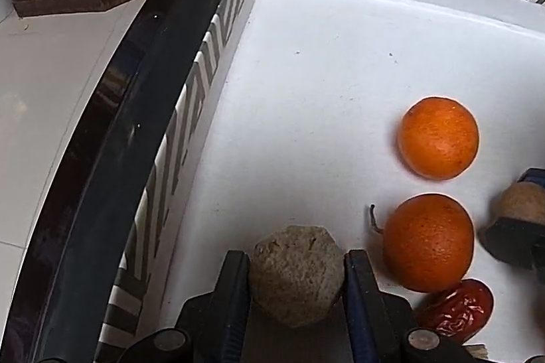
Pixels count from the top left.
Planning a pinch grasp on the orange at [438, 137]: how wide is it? About 3.0 cm.
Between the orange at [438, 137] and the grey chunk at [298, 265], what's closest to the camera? Looks like the grey chunk.
